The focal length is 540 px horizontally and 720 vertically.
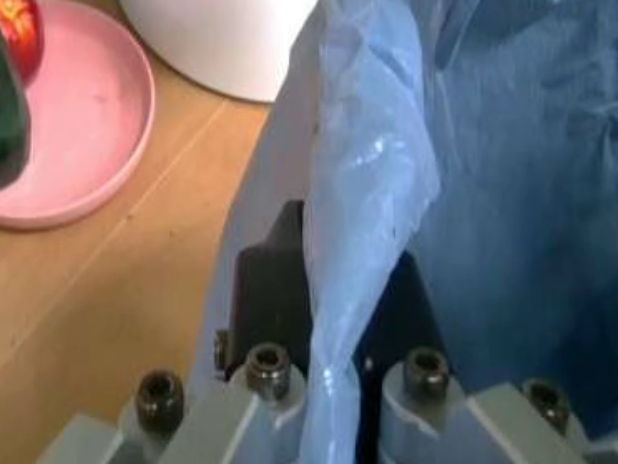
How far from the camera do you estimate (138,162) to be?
51.3 cm

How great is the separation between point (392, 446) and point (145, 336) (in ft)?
1.258

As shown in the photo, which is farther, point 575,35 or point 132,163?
point 132,163

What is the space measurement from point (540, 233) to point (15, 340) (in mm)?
385

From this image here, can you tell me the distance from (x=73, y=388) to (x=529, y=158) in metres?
0.354

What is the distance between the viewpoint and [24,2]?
46.0cm

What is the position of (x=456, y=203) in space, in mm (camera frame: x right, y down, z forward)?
(57, -8, 212)

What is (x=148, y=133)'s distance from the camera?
50.2 cm

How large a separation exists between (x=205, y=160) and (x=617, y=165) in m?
0.395

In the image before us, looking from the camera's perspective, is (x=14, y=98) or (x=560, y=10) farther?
(x=14, y=98)

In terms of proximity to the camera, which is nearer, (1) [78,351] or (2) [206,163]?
(1) [78,351]

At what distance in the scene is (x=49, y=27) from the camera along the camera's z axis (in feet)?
1.737

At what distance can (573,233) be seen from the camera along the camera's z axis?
222 millimetres

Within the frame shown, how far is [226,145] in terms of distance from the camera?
55.0 centimetres

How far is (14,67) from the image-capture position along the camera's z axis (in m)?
0.427

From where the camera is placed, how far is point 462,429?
0.265ft

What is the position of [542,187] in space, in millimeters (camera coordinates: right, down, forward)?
(90, -13, 214)

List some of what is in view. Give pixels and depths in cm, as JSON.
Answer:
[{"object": "pink plate", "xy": [85, 125], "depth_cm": 50.0}]
